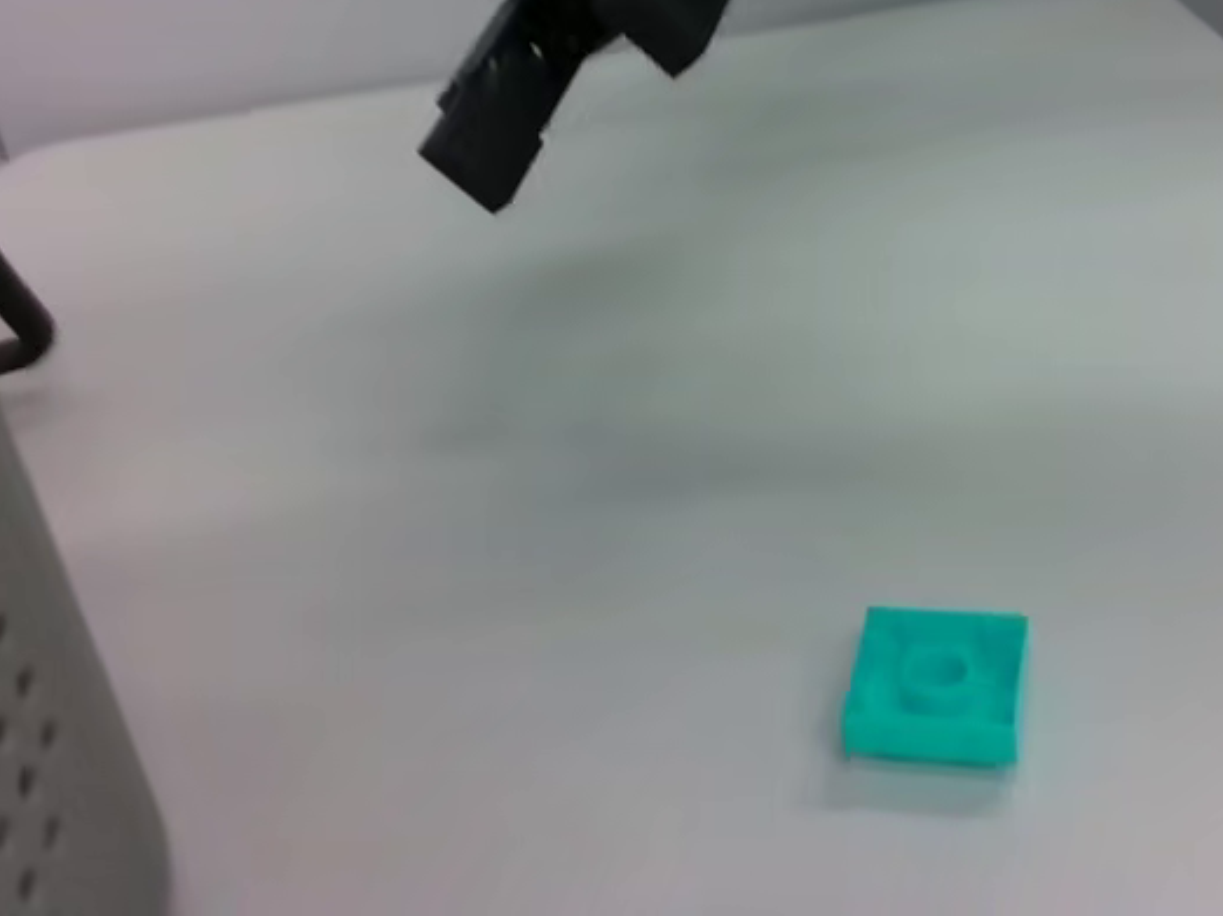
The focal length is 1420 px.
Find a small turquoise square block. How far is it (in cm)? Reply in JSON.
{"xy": [938, 680], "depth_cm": 26.5}
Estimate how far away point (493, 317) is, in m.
0.468
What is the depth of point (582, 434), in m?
0.389
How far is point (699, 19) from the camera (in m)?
0.224
